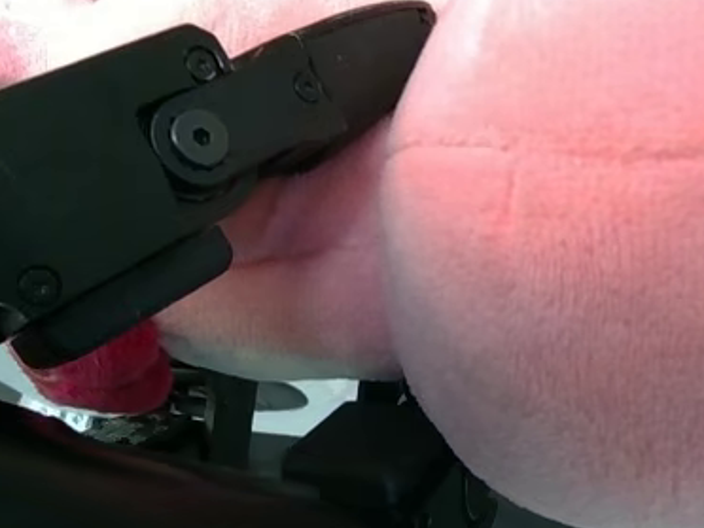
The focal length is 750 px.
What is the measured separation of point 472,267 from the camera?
0.08 m

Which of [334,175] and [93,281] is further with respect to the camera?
[334,175]

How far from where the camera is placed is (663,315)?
0.07 m

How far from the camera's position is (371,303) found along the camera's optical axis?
0.10m

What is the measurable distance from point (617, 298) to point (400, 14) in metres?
0.05

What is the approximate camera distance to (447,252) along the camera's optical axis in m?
0.08

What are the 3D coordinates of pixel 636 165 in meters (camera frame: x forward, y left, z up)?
(0.073, -0.028, 0.010)

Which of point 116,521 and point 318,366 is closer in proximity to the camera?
point 116,521

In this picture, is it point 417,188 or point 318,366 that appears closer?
point 417,188

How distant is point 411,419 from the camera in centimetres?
11.3

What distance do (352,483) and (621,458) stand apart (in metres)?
0.04

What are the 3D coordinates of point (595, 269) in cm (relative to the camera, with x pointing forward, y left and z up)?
(7.4, -2.4, -0.1)

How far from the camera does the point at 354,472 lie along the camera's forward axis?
101mm

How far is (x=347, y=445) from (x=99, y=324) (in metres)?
0.04

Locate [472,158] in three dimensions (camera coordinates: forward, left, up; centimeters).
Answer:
(8.0, -1.3, 1.1)

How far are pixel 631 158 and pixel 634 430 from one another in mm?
29

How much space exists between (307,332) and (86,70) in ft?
0.15

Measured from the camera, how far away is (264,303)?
106 millimetres

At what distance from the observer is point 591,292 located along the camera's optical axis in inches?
2.95

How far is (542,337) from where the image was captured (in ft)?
0.26
